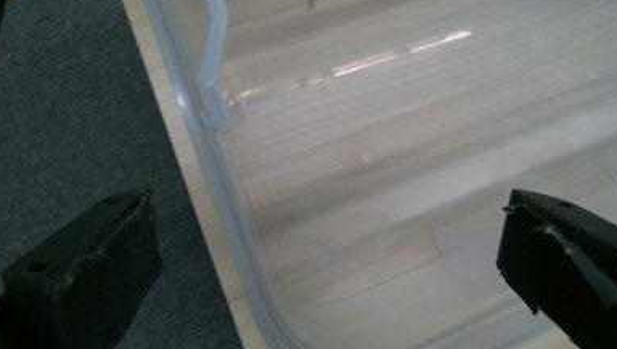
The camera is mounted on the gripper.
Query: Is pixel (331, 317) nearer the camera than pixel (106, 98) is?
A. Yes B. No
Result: A
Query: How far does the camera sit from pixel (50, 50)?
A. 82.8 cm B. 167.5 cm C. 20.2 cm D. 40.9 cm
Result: A
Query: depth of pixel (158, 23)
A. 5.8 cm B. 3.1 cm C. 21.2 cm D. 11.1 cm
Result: C
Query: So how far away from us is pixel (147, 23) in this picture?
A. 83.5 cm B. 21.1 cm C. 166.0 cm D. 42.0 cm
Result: B
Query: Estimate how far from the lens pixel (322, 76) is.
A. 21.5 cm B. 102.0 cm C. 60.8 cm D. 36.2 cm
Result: A
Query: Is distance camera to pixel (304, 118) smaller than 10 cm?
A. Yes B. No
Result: B
